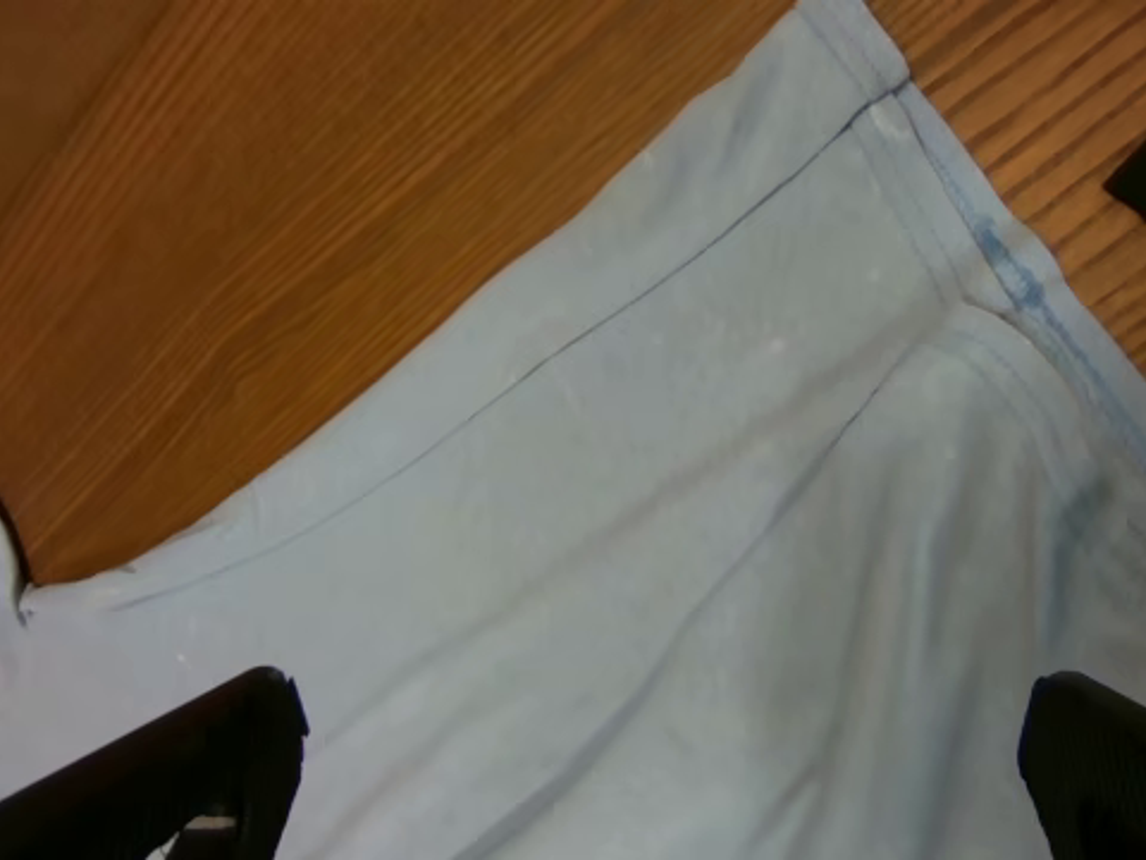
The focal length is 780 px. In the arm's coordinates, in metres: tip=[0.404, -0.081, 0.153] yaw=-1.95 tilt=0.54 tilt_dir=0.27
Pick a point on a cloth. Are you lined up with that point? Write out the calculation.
Cloth: pixel (772, 486)
Going straight down, the gripper lands at: (836, 537)
Offset right in the picture ≈ -0.021 m
Offset up in the picture ≈ 0.015 m
Picture right, in the arm's axes = (cos(yaw), sin(yaw)) = (cos(-1.95), sin(-1.95)) = (-0.370, -0.929)
Picture up, in the arm's axes = (-sin(yaw), cos(yaw)) = (0.929, -0.370)
Move = offset right · picture right + offset up · picture up = -0.021 · (-0.370, -0.929) + 0.015 · (0.929, -0.370) = (0.022, 0.014) m
New position = tip + move = (0.404, -0.081) + (0.022, 0.014) = (0.426, -0.067) m
Length of the move = √(0.022² + 0.014²) = 0.026 m
Lined up (within 0.02 m)? 0.026 ≥ 0.02, so no
